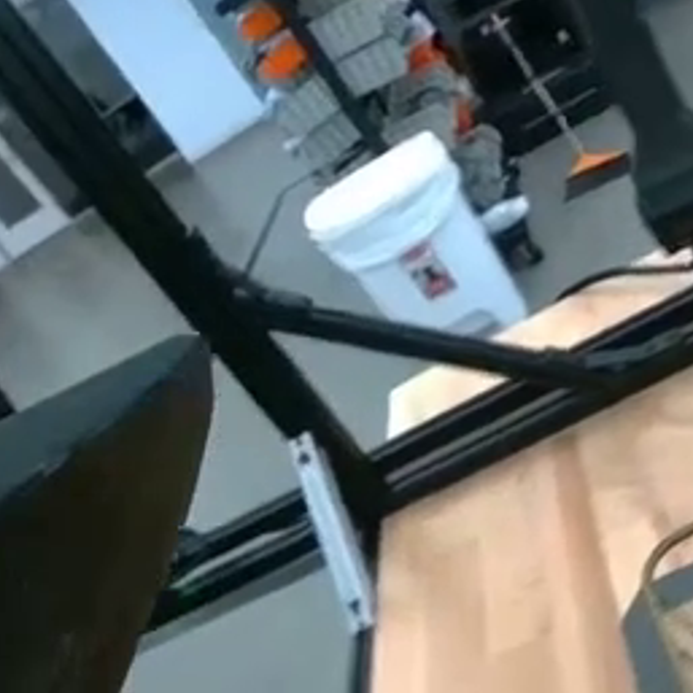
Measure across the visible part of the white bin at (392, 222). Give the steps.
True span ≈ 37.0 cm
Edges: (360, 281), (478, 222)
Span in the image = √((478 - 360)² + (281 - 222)²) = 132 px
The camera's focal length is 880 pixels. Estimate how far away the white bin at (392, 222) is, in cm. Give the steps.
Depth = focal length · true span / span in the image = 880 · 37.0 / 132 = 246.7 cm
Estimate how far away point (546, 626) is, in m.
0.552
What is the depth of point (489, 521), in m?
0.665
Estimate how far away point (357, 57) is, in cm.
262.8
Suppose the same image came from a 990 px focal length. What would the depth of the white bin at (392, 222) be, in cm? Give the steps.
Depth = focal length · true span / span in the image = 990 · 37.0 / 132 = 277.5 cm
